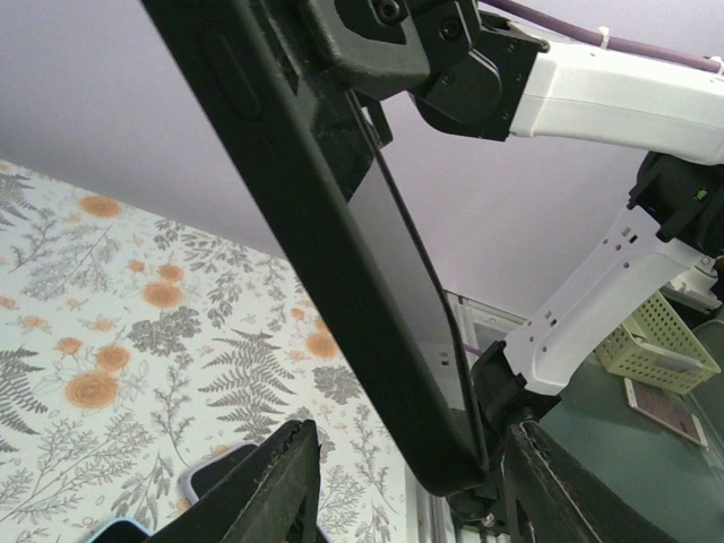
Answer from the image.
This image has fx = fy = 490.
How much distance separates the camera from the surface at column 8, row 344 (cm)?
about 47.1 cm
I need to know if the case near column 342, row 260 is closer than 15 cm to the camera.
yes
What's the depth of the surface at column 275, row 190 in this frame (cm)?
about 8.4 cm
